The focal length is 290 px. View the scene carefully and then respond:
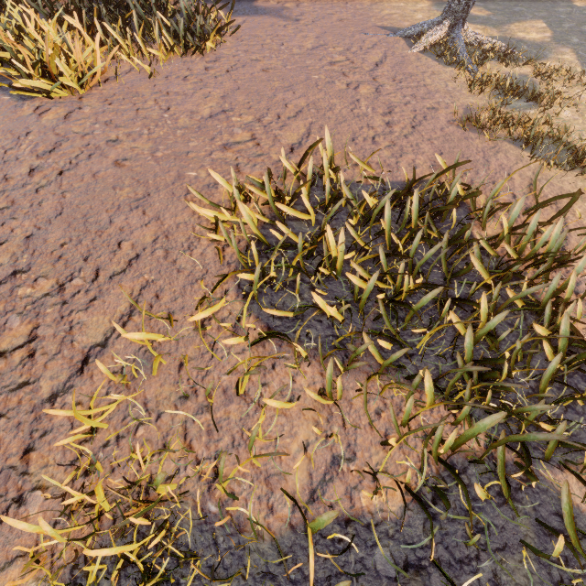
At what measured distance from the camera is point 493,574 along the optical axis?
2.58 metres

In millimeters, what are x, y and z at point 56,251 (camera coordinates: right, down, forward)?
(-3534, -622, 4375)

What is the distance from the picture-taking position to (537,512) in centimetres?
285

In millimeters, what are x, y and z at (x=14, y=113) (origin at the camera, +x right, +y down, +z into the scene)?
(-5817, -3735, 6113)

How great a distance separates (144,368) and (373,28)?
1272cm

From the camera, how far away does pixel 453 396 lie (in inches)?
134

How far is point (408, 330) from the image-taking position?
384 cm

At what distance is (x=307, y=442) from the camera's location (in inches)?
120

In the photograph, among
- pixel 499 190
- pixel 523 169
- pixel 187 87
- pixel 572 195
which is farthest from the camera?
pixel 187 87

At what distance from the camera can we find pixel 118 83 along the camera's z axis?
6.90 metres

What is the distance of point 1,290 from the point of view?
4078 millimetres

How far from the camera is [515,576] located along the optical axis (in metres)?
2.58

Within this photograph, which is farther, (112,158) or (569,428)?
(112,158)

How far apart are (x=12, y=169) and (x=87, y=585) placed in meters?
6.50

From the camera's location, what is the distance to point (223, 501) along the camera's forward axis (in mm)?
2752

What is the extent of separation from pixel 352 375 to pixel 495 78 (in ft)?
31.5

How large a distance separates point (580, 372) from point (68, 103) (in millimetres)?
10181

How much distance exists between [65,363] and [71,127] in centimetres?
510

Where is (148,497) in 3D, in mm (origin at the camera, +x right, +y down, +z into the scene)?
(-1354, 1921, 2750)

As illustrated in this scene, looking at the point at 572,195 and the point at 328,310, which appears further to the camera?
the point at 572,195

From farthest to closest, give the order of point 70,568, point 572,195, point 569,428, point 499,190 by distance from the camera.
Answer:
point 499,190, point 572,195, point 569,428, point 70,568

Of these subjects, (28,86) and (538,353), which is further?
(28,86)

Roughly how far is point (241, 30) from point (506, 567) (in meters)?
13.4
